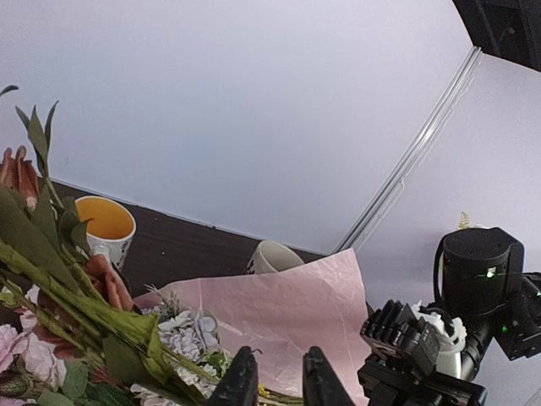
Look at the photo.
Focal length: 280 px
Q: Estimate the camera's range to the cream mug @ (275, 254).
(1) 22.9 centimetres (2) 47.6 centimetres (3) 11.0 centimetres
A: 2
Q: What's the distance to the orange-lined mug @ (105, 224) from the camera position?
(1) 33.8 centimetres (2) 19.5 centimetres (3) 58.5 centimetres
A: 1
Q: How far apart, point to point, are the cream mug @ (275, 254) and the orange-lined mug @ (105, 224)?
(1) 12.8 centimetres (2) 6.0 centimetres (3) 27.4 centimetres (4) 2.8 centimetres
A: 3
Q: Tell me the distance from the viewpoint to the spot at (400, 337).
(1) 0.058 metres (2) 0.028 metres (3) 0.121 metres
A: 3
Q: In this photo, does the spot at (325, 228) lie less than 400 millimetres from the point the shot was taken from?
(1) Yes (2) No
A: 2
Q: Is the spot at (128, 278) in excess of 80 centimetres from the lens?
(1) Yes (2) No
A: 2
